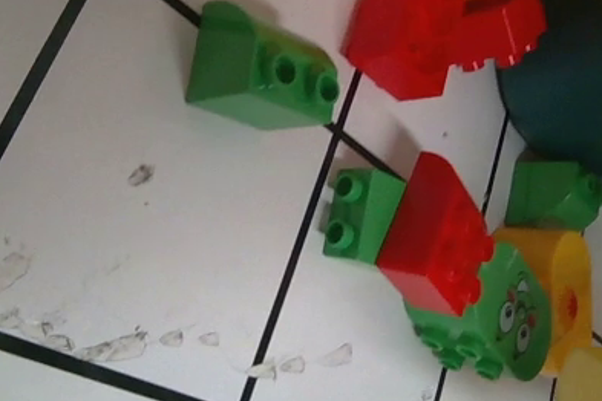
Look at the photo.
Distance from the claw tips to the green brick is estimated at 3 in.
